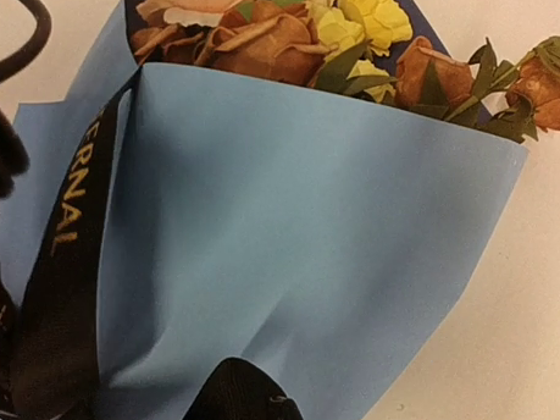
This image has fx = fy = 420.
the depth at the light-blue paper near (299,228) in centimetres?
14.1 cm
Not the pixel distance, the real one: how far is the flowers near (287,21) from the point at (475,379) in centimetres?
17.9 cm
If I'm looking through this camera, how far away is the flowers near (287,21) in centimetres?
13.6 cm
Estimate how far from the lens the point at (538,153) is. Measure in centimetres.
21.5 cm
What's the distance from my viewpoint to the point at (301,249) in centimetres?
14.2 cm
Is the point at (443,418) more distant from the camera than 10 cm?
yes
